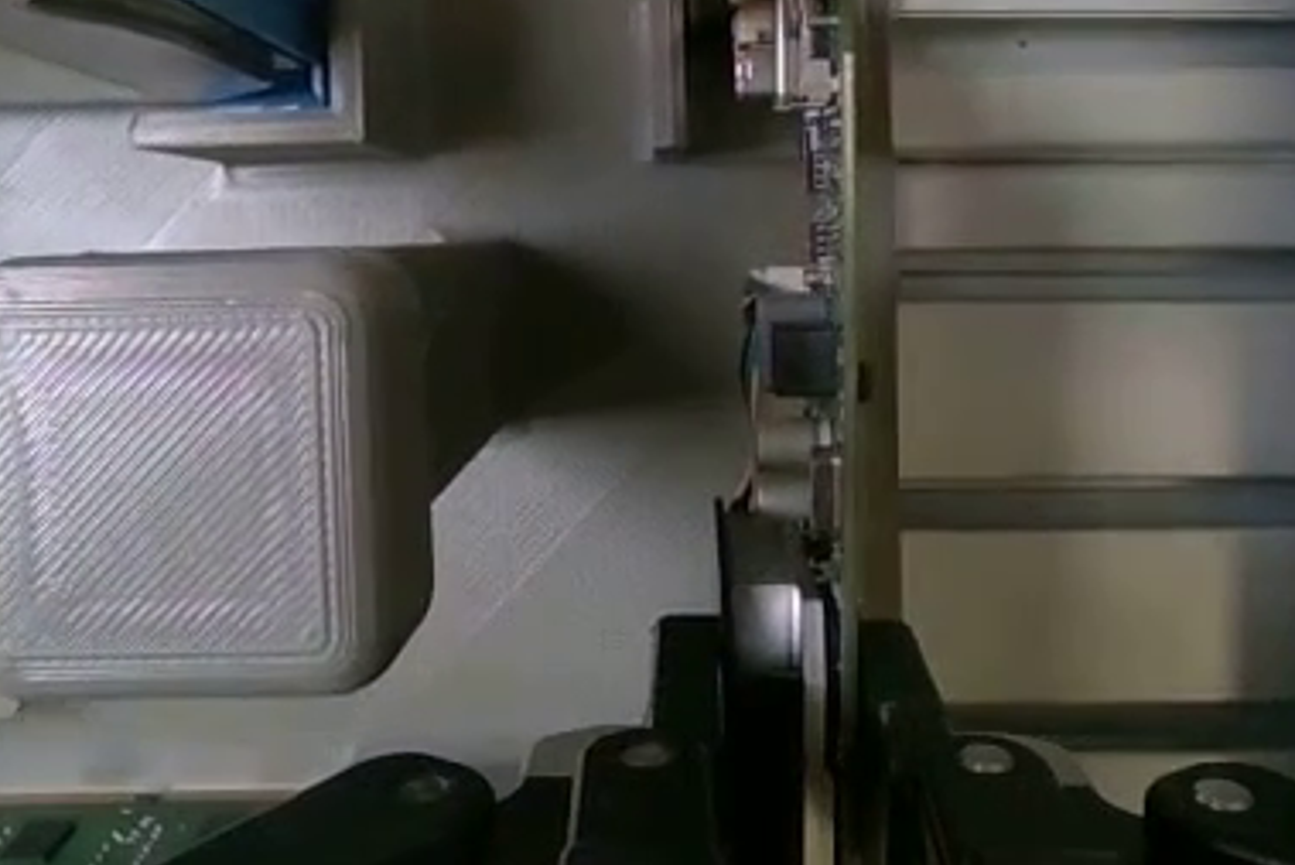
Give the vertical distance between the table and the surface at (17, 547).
15.0 cm

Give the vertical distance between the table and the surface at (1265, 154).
0.0 cm

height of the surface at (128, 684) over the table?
15.0 cm

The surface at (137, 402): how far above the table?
15.0 cm

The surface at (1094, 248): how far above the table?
0.0 cm

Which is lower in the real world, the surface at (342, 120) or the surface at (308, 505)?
the surface at (342, 120)

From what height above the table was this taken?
23.1 cm

